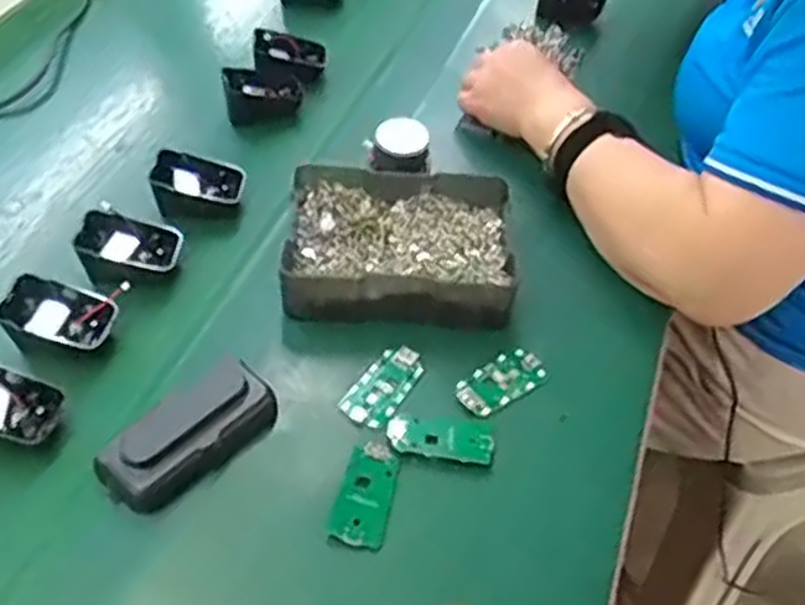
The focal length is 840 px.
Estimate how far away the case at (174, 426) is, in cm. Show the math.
Edges: (111, 495), (262, 378)
Physical size ≈ 11.3 cm
Size in the image = √((262 − 111)² + (495 − 378)²) = 191 px
Depth = focal length × physical size / size in the image = 840 × 11.3 / 191 = 49.7 cm
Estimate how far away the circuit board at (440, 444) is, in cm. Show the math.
Edges: (385, 432), (495, 447)
Physical size ≈ 6.8 cm
Size in the image = √((495 − 385)² + (447 − 432)²) = 111 px
Depth = focal length × physical size / size in the image = 840 × 6.8 / 111 = 51.5 cm
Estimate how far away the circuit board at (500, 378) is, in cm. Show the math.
Edges: (463, 407), (537, 357)
Physical size ≈ 5.9 cm
Size in the image = √((537 − 463)² + (407 − 357)²) = 89 px
Depth = focal length × physical size / size in the image = 840 × 5.9 / 89 = 55.7 cm
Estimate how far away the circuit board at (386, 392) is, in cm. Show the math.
Edges: (414, 350), (353, 422)
Physical size ≈ 6.2 cm
Size in the image = √((414 − 353)² + (422 − 350)²) = 94 px
Depth = focal length × physical size / size in the image = 840 × 6.2 / 94 = 55.4 cm
